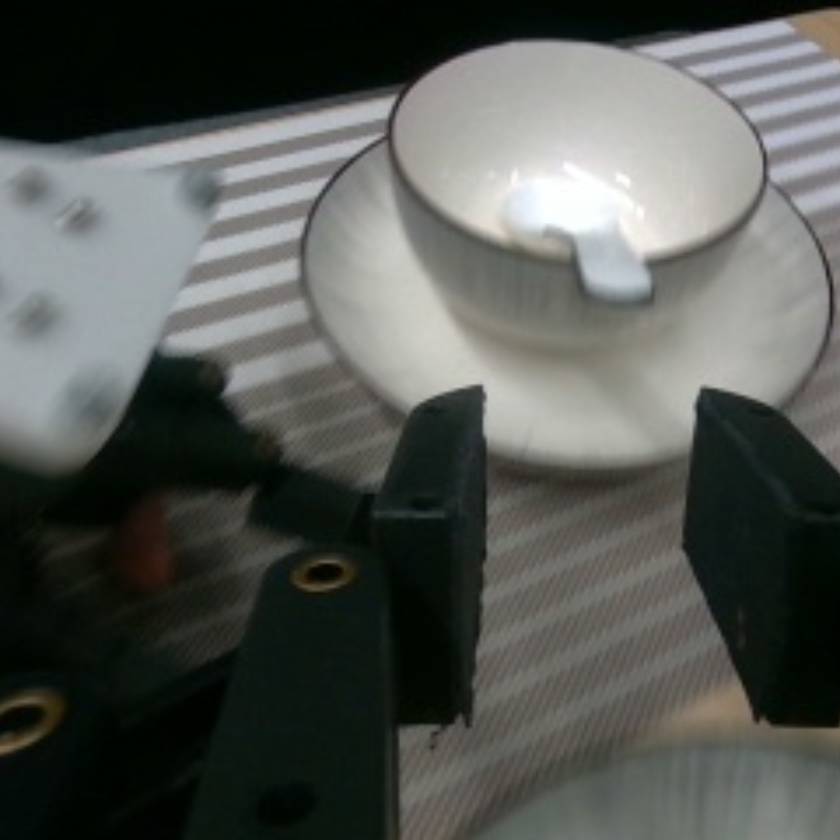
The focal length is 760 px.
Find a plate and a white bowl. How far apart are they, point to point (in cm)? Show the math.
Plate: at (589, 411), depth ≈ 24.6 cm
White bowl: at (579, 162), depth ≈ 27.0 cm
Difference in the image plane ≈ 8.8 cm
Depth difference = 27.0 - 24.6 = 2.4 cm
Straight-line distance = sqrt(difference in the image plane^2 + depth difference^2) = sqrt(8.8^2 + 2.4^2) = 9.1 cm
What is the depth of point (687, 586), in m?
0.220
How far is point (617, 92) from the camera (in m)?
0.263
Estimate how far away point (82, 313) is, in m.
0.100
